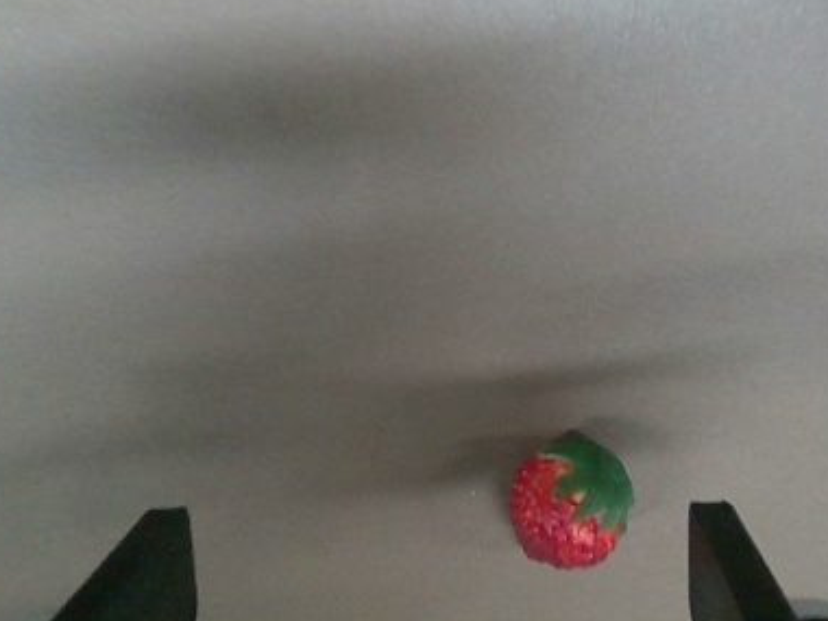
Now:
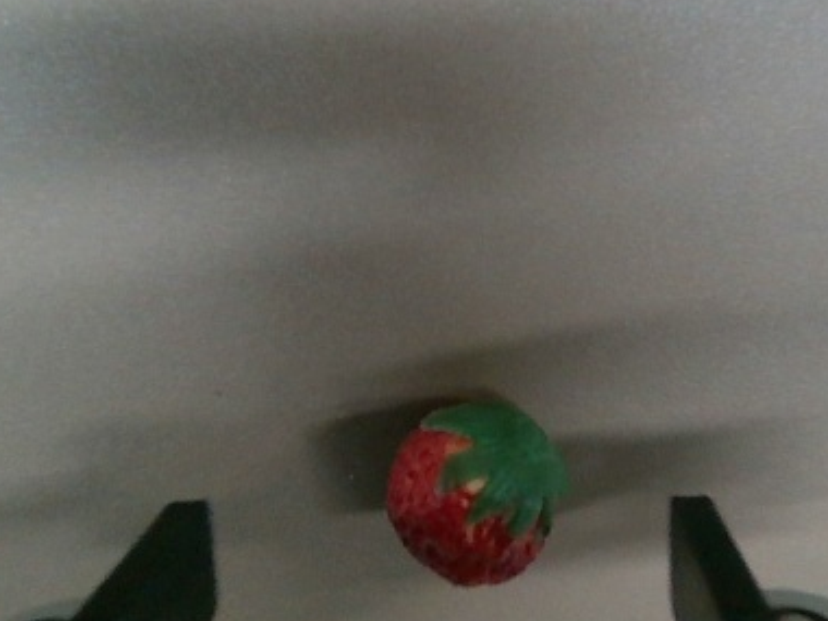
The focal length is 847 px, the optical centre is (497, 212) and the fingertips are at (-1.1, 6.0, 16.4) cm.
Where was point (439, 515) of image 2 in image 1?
[552, 517]
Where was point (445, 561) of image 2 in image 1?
[554, 550]
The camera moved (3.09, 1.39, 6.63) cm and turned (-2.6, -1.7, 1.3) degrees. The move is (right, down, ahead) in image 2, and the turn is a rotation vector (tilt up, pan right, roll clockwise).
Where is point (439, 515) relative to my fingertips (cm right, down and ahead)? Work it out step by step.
Match in image 1: (552, 517)
Lens distortion: small
Without the rotation = (552, 517) rotated by (2.6, 1.7, -1.3) degrees = (583, 473)
Disparity in x = 583 − 439 = 144 px
Pixels from centre = 583 − 497 = 86 px
Depth = (focal length × move right − pixels from centre × move ahead) ÷ disparity = (847 × 3.09 − 86 × 6.63) ÷ 144 = (2617.23 − 570.18) ÷ 144 = 2047.05 ÷ 144 = 14.2 cm
Right of the camera = (x − centre x) × depth ÷ focal length = (439 − 497) × 14.2 ÷ 847 = -1.0 cm
Down from the camera = (y − centre y) × depth ÷ focal length = (515 − 212) × 14.2 ÷ 847 = 5.1 cm
Offset = (right, down, depth) − fingertips = (-1.0, 5.1, 14.2) − (-1.1, 6.0, 16.4) = (0.1, -0.9, -2.2) cm
Would the fingertips close on that exact spot? maybe
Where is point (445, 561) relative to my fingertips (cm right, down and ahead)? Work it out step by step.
Match in image 1: (554, 550)
Lens distortion: small
Without the rotation = (554, 550) rotated by (2.6, 1.7, -1.3) degrees = (585, 505)
Disparity in x = 585 − 445 = 140 px
Pixels from centre = 585 − 497 = 88 px
Depth = (focal length × move right − pixels from centre × move ahead) ÷ disparity = (847 × 3.09 − 88 × 6.63) ÷ 140 = (2617.23 − 583.44) ÷ 140 = 2033.79 ÷ 140 = 14.5 cm
Right of the camera = (x − centre x) × depth ÷ focal length = (445 − 497) × 14.5 ÷ 847 = -0.9 cm
Down from the camera = (y − centre y) × depth ÷ focal length = (561 − 212) × 14.5 ÷ 847 = 6.0 cm
Offset = (right, down, depth) − fingertips = (-0.9, 6.0, 14.5) − (-1.1, 6.0, 16.4) = (0.2, 0.0, -1.9) cm
Would the fingertips close on that exact spot? yes
